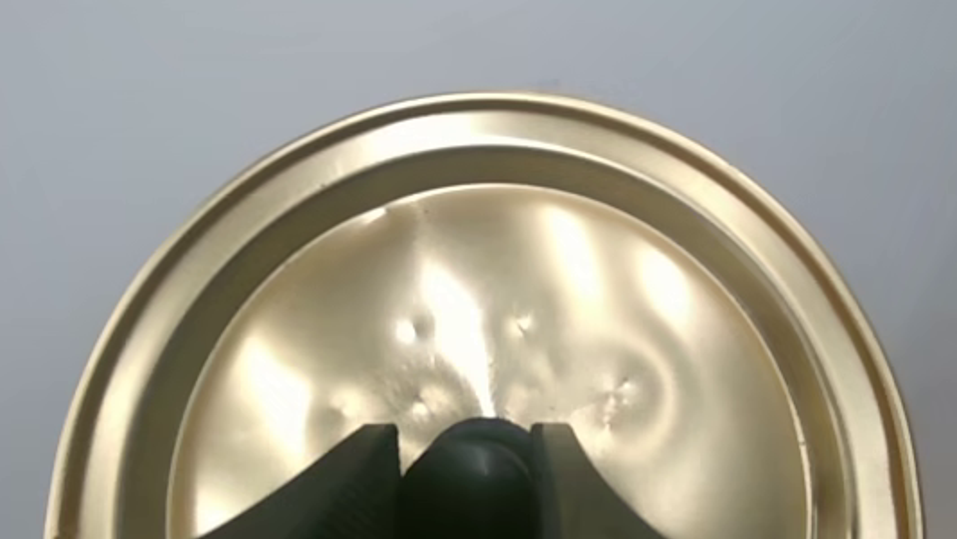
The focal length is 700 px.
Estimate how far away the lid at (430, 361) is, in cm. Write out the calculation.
Actual span: about 16.0 cm
Endpoints: (111, 319), (905, 425)
Apparent span = sqrt((905 - 111)^2 + (425 - 319)^2) = 801 px
Depth = focal length * actual span / apparent span = 700 * 16.0 / 801 = 14.0 cm
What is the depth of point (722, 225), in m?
0.144
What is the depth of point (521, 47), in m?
0.306
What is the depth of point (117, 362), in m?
0.143
